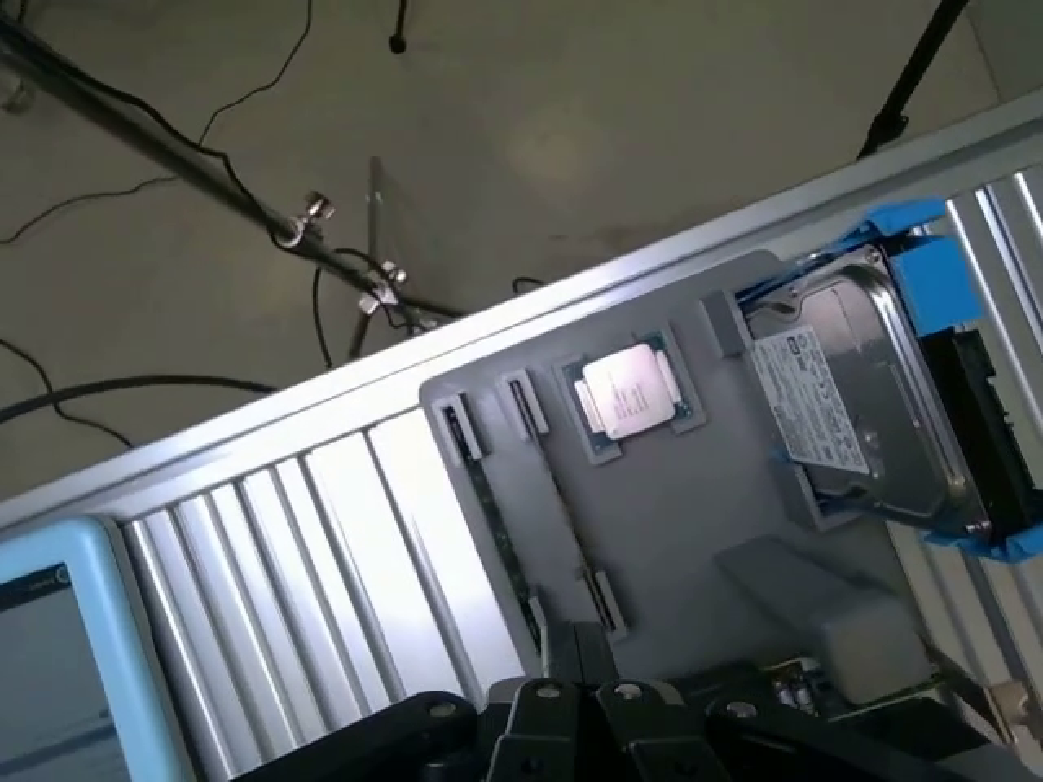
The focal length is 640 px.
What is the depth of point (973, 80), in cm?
123.9
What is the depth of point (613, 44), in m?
1.236
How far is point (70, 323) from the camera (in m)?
1.258
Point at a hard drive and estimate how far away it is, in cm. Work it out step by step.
Pixel: (838, 362)
Edges: (804, 278), (899, 519)
Span in pixels = sqrt((899 - 804)^2 + (519 - 278)^2) = 259 px
Actual span ≈ 9.7 cm
Distance from the camera = focal length * actual span / span in pixels = 640 * 9.7 / 259 = 24.0 cm
